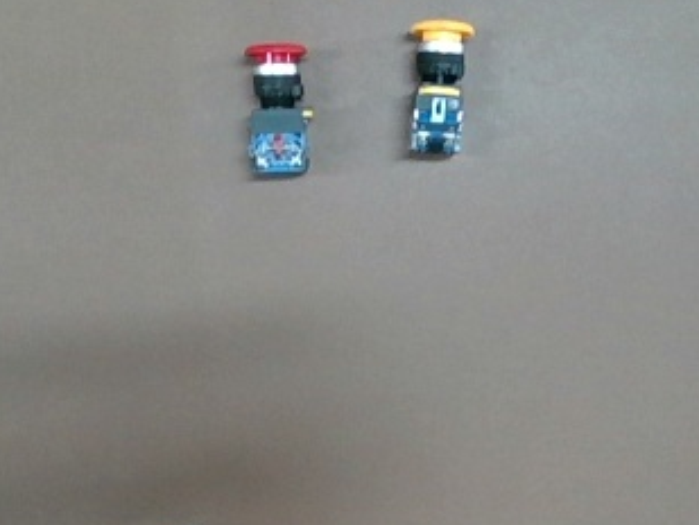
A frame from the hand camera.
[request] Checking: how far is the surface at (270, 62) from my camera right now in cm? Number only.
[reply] 54.4
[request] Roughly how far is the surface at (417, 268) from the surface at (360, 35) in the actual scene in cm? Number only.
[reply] 15.1
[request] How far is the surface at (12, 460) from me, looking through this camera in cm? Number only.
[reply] 59.4
